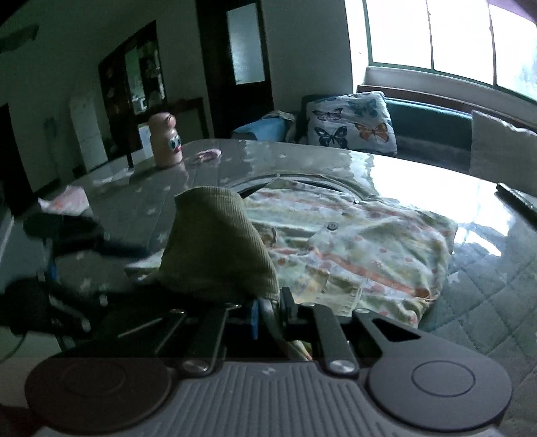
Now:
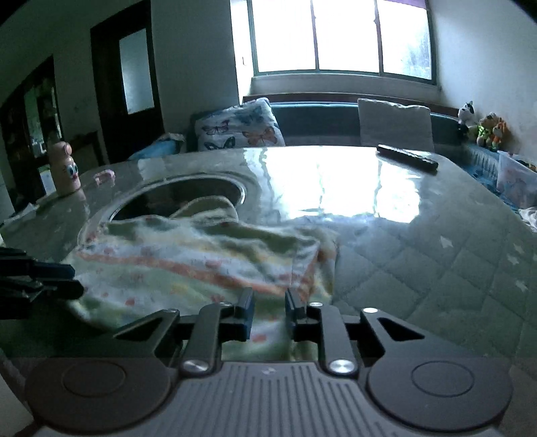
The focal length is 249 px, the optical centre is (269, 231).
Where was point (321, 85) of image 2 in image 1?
[435, 87]
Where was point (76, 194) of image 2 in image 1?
[177, 167]
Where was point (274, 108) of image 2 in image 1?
[388, 104]
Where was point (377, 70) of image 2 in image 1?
[491, 81]
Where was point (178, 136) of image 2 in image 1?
[288, 116]
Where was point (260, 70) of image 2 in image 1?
[375, 59]
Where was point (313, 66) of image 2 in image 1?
[428, 65]
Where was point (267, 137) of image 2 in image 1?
[379, 133]
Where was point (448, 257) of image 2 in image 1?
[535, 354]
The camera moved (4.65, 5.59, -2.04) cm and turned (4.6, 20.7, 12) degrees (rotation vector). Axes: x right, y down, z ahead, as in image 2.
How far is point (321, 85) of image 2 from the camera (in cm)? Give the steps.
Same point in image 1: (435, 87)
Lens distortion: too large to triangulate
Estimated depth ~ 224.3 cm
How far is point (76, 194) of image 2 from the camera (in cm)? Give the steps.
Same point in image 1: (177, 167)
Lens distortion: too large to triangulate
Estimated depth ~ 52.3 cm
